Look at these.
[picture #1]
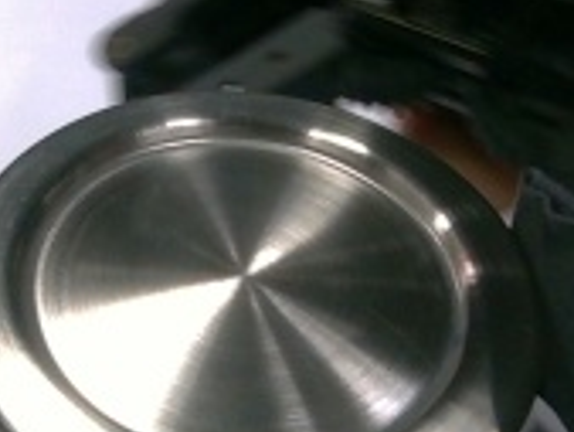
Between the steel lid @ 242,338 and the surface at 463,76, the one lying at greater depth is the surface at 463,76.
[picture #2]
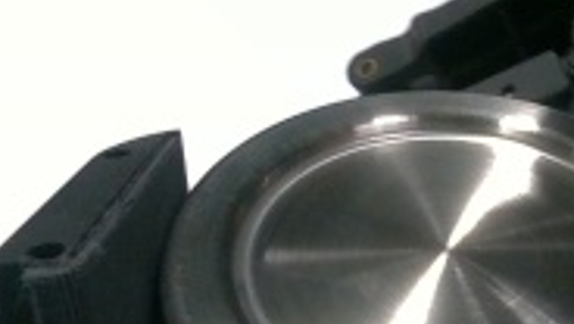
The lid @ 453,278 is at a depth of 8 centimetres.
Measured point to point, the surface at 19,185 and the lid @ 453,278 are 30 centimetres apart.
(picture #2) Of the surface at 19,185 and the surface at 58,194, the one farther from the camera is the surface at 19,185.
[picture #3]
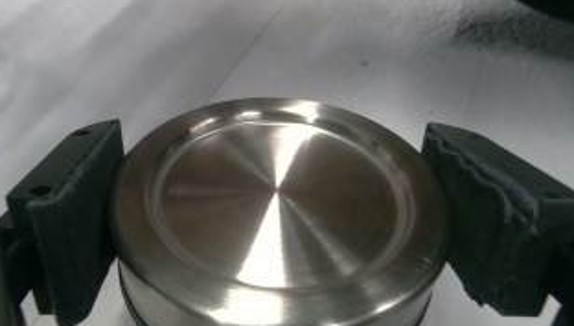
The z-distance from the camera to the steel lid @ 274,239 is 8 centimetres.
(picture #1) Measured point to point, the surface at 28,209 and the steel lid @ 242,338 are 3 centimetres apart.
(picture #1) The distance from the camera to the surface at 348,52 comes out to 13 centimetres.
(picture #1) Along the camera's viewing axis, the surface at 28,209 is 9 centimetres out.
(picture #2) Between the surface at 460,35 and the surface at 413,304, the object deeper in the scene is the surface at 460,35.
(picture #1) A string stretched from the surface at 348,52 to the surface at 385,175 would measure 4 centimetres.
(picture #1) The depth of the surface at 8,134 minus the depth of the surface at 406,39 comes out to 19 centimetres.
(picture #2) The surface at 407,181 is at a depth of 10 centimetres.
